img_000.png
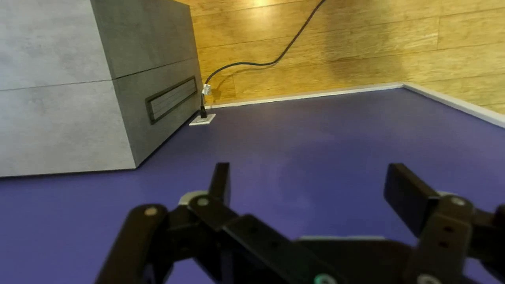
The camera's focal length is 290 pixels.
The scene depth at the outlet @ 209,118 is 115.2cm.
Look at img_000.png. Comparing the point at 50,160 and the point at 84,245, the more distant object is the point at 50,160.
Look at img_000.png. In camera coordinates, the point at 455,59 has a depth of 127.1cm.
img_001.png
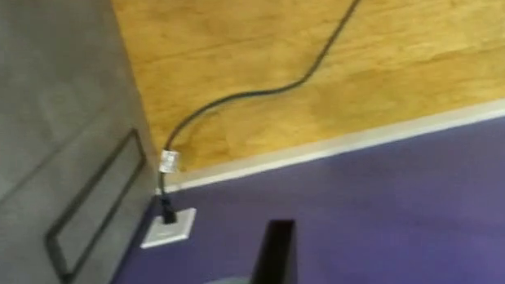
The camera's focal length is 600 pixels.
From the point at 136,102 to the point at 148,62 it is 9.0cm.
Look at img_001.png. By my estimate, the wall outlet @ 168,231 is 108.6cm from the camera.
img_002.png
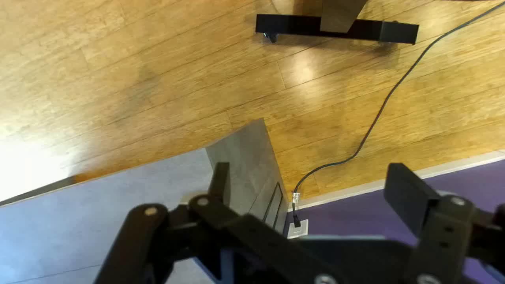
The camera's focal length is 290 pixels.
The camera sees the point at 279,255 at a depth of 8.0cm.
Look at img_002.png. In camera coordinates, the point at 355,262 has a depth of 8.6cm.
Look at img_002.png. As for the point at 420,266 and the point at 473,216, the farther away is the point at 473,216.
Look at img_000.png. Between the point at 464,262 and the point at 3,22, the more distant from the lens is the point at 3,22.
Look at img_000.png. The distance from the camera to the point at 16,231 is 52.7cm.
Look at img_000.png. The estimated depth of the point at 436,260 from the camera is 7.7cm.
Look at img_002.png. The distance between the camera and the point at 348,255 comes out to 9.0cm.
